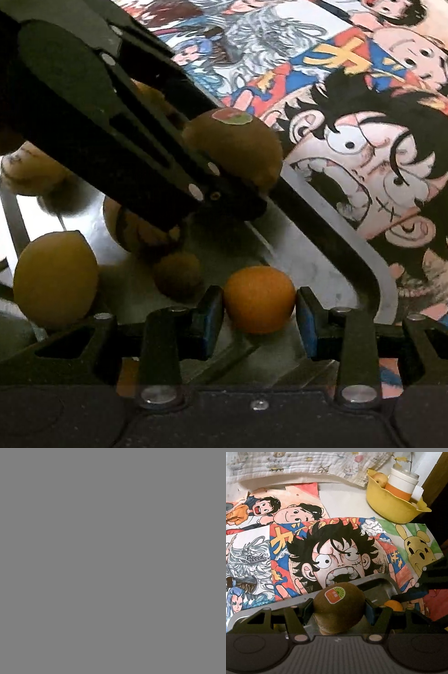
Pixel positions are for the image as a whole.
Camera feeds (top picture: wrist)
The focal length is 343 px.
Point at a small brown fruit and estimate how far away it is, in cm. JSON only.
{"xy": [177, 273], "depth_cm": 18.9}
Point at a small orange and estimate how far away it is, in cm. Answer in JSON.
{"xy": [259, 294], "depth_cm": 14.1}
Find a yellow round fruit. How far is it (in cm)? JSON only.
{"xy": [55, 280], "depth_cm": 16.6}
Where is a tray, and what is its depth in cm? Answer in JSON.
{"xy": [352, 259], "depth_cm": 19.8}
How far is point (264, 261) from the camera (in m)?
0.210
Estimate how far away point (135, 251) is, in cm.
19.7
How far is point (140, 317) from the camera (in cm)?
19.7
